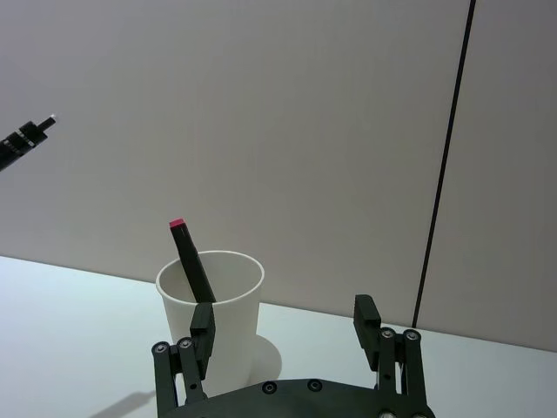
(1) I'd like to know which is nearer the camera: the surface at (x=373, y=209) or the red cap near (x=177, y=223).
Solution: red cap near (x=177, y=223)
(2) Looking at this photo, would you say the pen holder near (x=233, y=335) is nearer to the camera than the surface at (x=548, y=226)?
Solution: Yes
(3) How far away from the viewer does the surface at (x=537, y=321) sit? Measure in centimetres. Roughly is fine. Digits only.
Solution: 35
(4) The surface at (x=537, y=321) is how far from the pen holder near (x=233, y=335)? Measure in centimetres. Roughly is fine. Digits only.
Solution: 31
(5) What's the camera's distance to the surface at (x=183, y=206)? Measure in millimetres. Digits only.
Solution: 426
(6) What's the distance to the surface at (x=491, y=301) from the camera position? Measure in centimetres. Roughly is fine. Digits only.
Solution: 35
